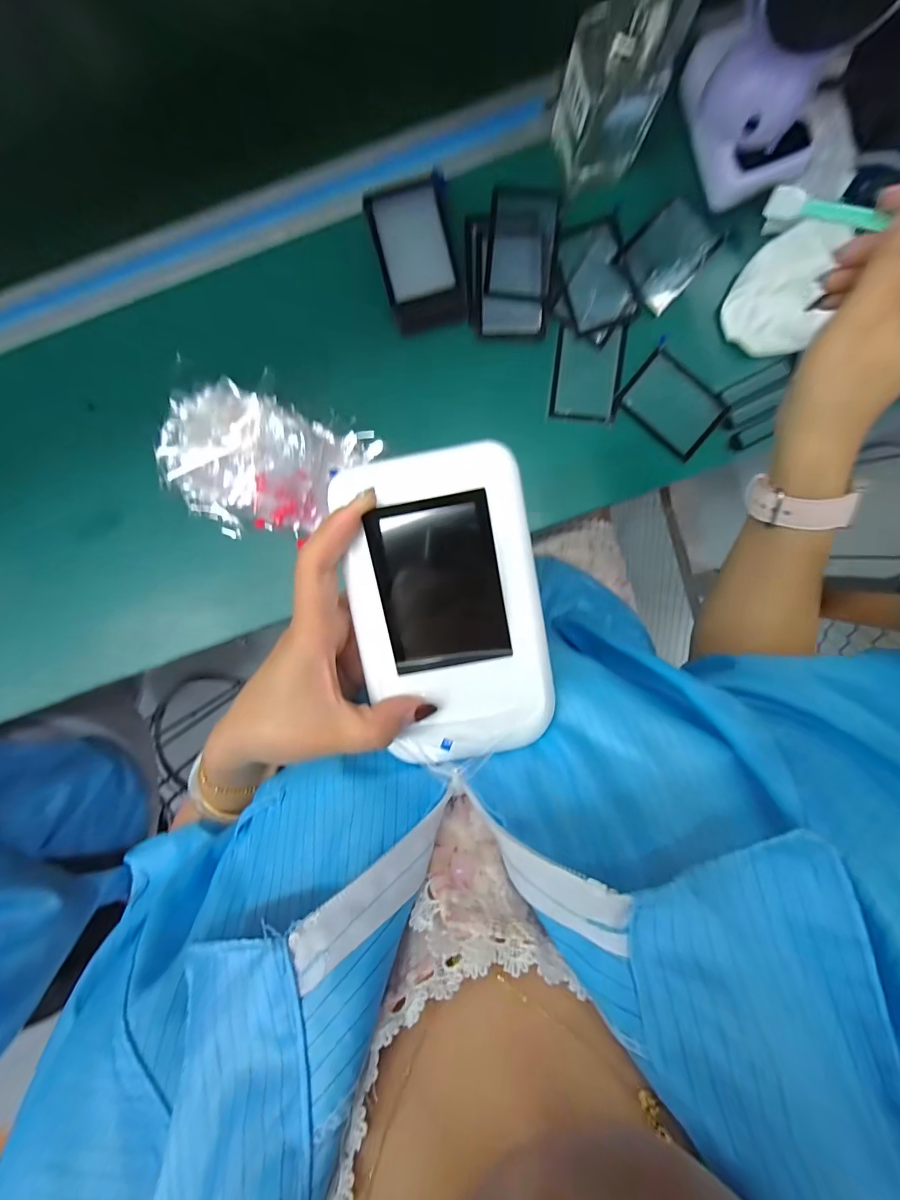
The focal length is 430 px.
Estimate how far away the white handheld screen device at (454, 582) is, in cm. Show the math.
Edge pixels: (419, 452), (476, 757)
Real span ≈ 15.2 cm
Span in pixels = √((476 − 419)² + (757 − 452)²) = 310 px
Depth = focal length × real span / span in pixels = 430 × 15.2 / 310 = 21.1 cm
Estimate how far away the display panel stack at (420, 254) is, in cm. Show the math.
Edge pixels: (400, 184), (433, 327)
Real span ≈ 11.6 cm
Span in pixels = √((433 − 400)² + (327 − 184)²) = 147 px
Depth = focal length × real span / span in pixels = 430 × 11.6 / 147 = 33.9 cm
